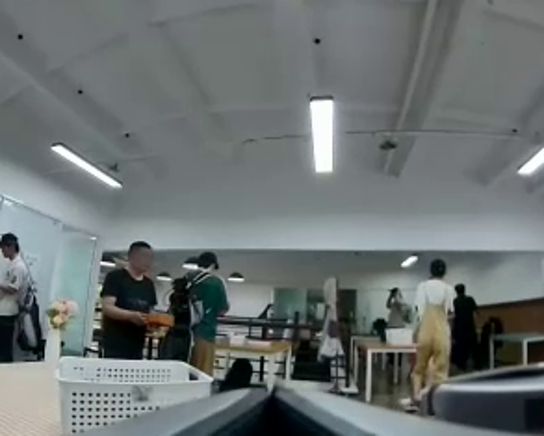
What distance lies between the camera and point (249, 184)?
4624mm

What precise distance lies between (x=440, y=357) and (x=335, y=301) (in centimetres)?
145.1

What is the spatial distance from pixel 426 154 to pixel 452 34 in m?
2.23

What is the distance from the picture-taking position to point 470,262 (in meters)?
4.95

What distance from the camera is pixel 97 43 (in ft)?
8.05

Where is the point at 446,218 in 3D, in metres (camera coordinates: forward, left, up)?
(3.937, -2.674, 0.043)

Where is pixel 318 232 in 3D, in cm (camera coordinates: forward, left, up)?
(418.2, -70.1, -21.9)

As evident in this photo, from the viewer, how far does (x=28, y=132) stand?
328.5 centimetres

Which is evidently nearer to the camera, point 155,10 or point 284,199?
point 155,10

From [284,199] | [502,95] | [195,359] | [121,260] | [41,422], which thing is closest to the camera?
[41,422]

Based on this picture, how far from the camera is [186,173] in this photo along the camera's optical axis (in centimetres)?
490.5

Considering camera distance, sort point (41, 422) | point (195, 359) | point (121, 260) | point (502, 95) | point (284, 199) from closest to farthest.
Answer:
point (41, 422)
point (195, 359)
point (502, 95)
point (284, 199)
point (121, 260)

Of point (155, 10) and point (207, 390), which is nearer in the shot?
point (207, 390)

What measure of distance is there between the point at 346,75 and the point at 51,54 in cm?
329.3

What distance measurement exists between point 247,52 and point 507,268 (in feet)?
19.97

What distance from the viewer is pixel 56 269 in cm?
371.2

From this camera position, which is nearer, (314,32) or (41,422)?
(41,422)

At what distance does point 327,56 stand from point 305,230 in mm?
2415

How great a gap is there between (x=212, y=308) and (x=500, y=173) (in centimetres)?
436.1

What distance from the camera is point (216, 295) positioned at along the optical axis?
230.7cm

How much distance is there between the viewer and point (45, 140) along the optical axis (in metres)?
3.58

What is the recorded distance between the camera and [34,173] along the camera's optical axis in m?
3.40

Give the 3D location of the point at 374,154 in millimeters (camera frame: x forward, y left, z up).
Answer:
(4189, -1569, 989)
